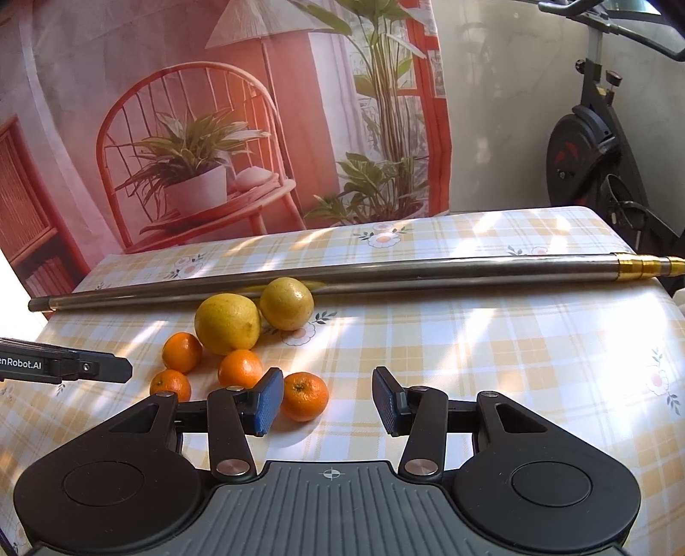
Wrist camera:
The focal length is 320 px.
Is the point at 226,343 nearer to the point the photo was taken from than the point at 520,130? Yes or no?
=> Yes.
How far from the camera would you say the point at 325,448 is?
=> 20.0 cm.
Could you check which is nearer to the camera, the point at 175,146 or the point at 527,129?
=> The point at 175,146.
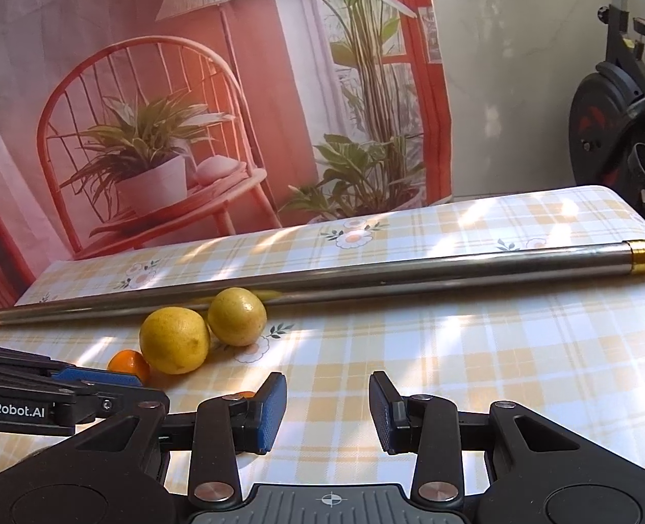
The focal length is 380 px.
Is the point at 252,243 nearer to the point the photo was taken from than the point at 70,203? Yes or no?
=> Yes.
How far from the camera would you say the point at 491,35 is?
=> 102.6 cm.
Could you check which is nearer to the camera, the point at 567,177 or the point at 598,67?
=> The point at 598,67.
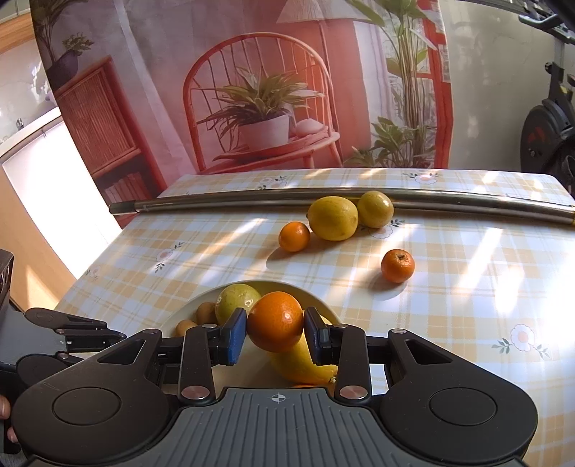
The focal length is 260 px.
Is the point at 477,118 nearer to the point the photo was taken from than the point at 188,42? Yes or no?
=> No.
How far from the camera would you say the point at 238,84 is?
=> 59.9 cm.
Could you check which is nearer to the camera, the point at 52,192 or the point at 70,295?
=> The point at 70,295.
